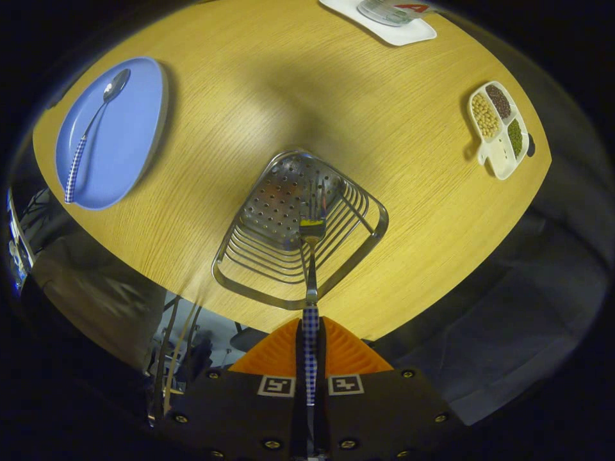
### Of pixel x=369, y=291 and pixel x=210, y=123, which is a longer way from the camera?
pixel x=369, y=291

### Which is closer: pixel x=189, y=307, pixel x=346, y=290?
pixel x=346, y=290

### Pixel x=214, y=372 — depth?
~6.2 cm

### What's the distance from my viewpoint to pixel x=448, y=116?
~17.0 cm

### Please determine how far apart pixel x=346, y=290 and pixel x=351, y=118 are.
~25.4 cm

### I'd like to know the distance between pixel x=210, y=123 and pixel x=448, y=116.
~26.0 cm

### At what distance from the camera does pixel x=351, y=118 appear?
~17.3 cm

